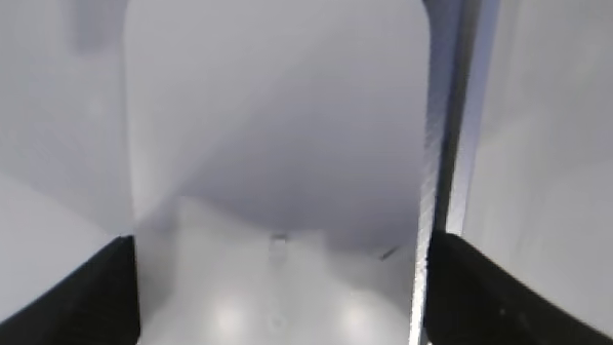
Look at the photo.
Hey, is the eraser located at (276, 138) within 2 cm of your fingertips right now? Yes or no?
No.

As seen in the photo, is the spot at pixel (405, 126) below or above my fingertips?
Above.

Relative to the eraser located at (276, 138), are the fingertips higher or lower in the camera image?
Lower.

